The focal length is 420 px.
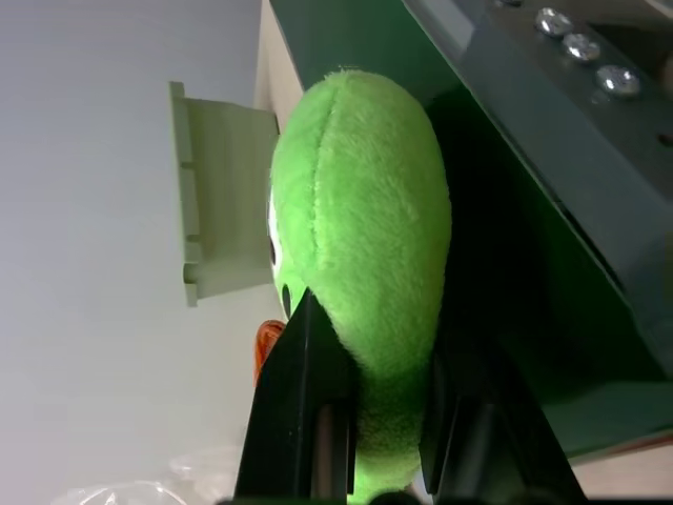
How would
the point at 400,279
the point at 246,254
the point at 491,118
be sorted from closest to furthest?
the point at 400,279 → the point at 491,118 → the point at 246,254

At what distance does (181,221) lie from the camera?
0.442m

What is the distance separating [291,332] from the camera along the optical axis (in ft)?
0.221

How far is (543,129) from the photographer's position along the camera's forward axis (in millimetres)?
80

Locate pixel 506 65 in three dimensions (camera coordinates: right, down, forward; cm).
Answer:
(3.6, -4.0, 8.8)

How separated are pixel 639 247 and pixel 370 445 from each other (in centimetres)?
5.6

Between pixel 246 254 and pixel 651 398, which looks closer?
pixel 651 398

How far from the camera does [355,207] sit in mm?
65

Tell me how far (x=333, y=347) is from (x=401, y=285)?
1.4 centimetres

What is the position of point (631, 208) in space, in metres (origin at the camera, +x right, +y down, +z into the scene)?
(0.048, -0.007, 0.067)

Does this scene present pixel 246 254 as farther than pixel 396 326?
Yes

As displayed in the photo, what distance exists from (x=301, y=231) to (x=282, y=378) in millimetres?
23

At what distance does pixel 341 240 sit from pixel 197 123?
0.491 metres

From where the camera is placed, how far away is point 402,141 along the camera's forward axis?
69mm

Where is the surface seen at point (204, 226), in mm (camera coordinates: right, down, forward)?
(-145, -30, 456)

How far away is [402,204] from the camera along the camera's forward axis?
65 mm

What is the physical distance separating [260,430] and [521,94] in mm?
80

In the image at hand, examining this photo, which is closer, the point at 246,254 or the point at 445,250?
the point at 445,250

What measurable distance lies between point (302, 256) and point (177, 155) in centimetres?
44.9

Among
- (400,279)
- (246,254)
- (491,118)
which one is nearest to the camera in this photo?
(400,279)

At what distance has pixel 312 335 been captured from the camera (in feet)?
0.215

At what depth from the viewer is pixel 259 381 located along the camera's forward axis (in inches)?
2.44

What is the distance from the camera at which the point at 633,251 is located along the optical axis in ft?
0.220
